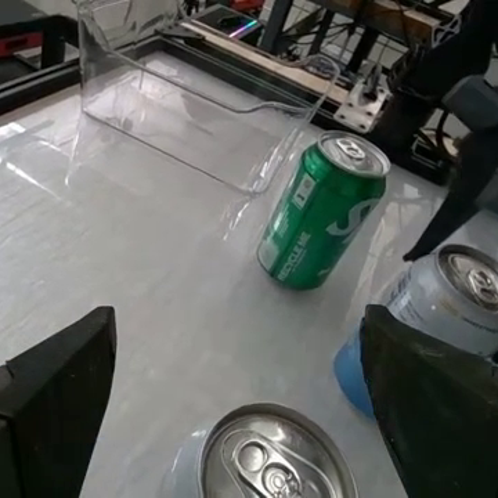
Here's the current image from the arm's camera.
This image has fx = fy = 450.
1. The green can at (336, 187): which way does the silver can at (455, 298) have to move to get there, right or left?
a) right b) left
b)
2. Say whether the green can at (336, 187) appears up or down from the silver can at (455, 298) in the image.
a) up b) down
a)
